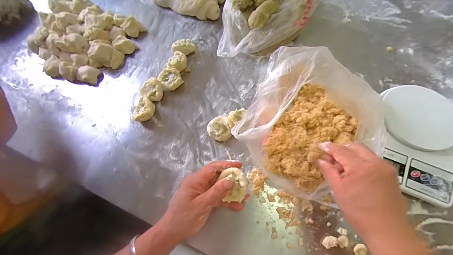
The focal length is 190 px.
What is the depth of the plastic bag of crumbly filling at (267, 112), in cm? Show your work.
Endpoints: (267, 62), (380, 155)
True size ≈ 25.2 cm
Size in pixels = √((380 − 267)² + (155 − 62)²) = 146 px
Distance = focal length × true size ÷ size in pixels = 190 × 25.2 ÷ 146 = 32.8 cm
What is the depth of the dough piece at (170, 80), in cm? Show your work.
Endpoints: (163, 68), (178, 87)
True size ≈ 5.5 cm
Size in pixels = √((178 − 163)² + (87 − 68)²) = 24 px
Distance = focal length × true size ÷ size in pixels = 190 × 5.5 ÷ 24 = 43.5 cm
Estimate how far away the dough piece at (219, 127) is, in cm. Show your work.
Endpoints: (219, 116), (219, 141)
True size ≈ 5.3 cm
Size in pixels = 141 − 116 = 25 px
Distance = focal length × true size ÷ size in pixels = 190 × 5.3 ÷ 25 = 40.3 cm
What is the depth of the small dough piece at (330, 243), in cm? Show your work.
Endpoints: (321, 242), (338, 242)
True size ≈ 2.8 cm
Size in pixels = 338 − 321 = 17 px
Distance = focal length × true size ÷ size in pixels = 190 × 2.8 ÷ 17 = 31.3 cm
